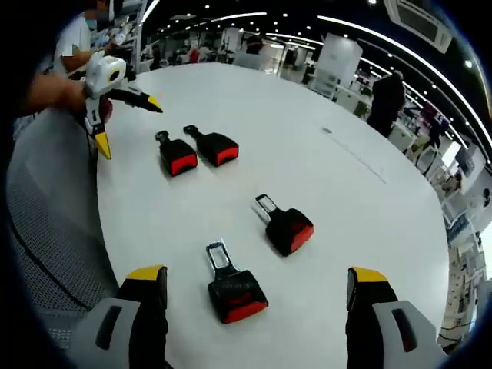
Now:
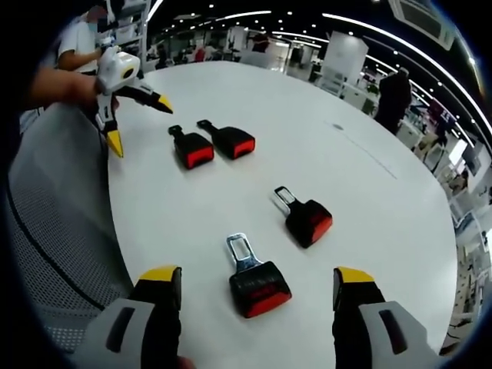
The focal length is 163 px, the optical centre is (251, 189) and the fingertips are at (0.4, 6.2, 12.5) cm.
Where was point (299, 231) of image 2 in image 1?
[279, 239]
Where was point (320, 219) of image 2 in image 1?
[301, 228]
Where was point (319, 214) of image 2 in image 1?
[300, 222]
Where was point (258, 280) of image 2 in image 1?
[236, 288]
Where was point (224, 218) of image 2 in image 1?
[205, 225]
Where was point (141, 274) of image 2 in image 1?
[127, 273]
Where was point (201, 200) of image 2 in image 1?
[184, 207]
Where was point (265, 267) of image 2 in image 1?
[243, 276]
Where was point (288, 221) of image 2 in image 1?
[268, 229]
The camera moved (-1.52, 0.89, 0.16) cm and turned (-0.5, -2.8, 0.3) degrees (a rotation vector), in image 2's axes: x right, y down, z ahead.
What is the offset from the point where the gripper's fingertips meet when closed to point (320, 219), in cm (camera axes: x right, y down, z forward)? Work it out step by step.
Same point in image 1: (301, 228)
Lens distortion: too large to triangulate
Estimated depth: about 18.0 cm
Right of the camera: about 8.3 cm
Down from the camera: about 3.5 cm
From the fingertips = (right, down, depth) - fingertips = (8.3, 3.5, 18.0) - (0.4, 6.2, 12.5) = (7.9, -2.7, 5.5) cm
Is that point where the fingertips would close? no
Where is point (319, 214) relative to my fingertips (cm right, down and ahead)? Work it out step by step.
Same point in image 1: (300, 222)
Lens distortion: too large to triangulate
Estimated depth: about 18.5 cm
Right of the camera: about 8.3 cm
Down from the camera: about 2.9 cm
From the fingertips = (right, down, depth) - fingertips = (8.3, 2.9, 18.5) - (0.4, 6.2, 12.5) = (7.9, -3.3, 6.0) cm
Is that point where the fingertips would close? no
